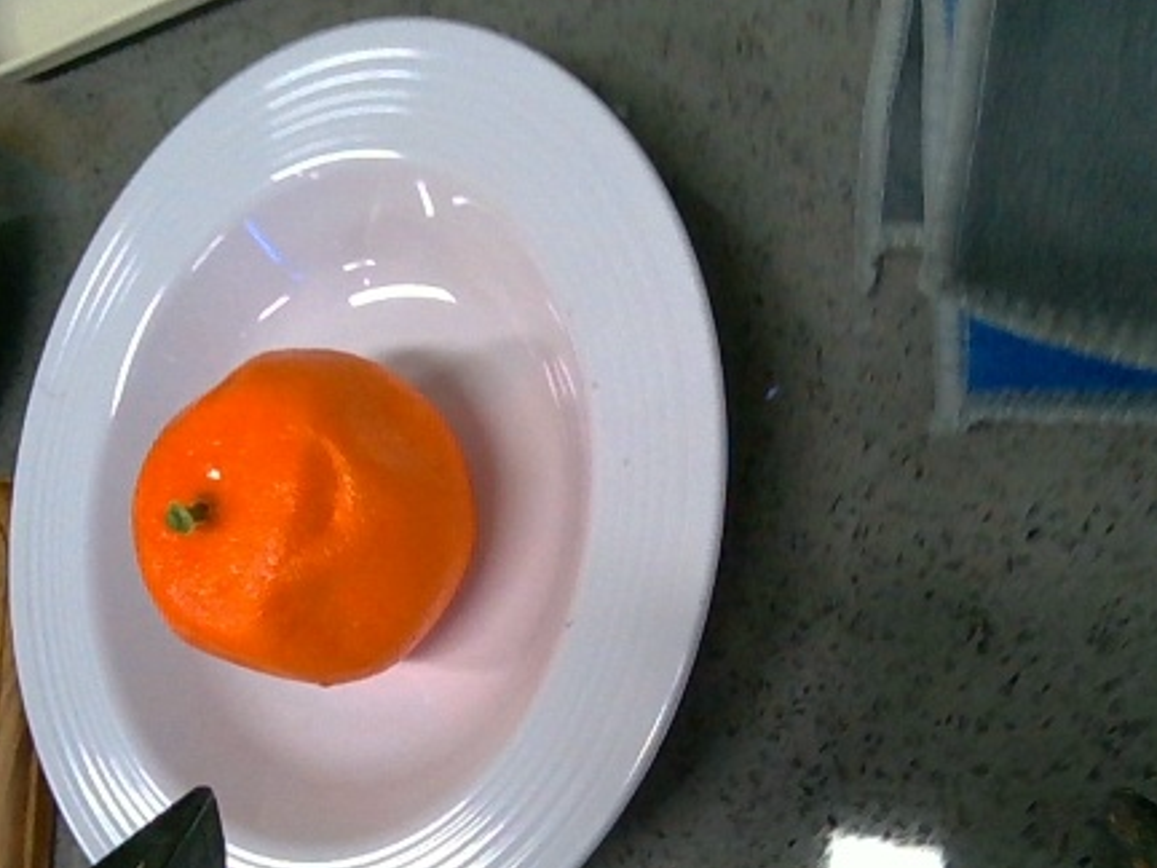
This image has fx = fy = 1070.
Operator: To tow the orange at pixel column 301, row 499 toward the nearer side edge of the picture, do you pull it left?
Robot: Yes.
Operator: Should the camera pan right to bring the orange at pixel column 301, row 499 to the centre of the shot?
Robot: No.
